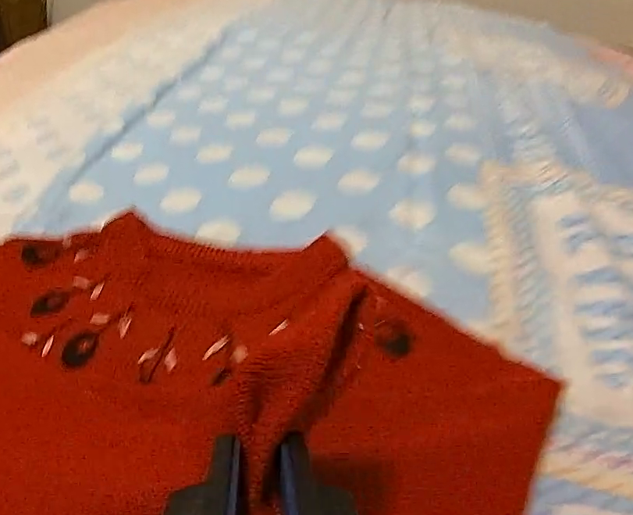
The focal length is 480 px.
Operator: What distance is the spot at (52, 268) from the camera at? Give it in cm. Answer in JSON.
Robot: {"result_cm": 30.3}
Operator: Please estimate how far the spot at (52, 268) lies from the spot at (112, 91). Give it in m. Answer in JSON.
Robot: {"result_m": 0.358}
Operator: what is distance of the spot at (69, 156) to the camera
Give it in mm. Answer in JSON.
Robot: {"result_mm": 434}
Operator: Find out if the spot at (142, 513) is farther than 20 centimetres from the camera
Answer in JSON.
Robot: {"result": false}
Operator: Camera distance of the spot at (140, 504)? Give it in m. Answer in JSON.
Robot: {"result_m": 0.163}
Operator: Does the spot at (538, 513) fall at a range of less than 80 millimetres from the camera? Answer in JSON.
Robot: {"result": false}
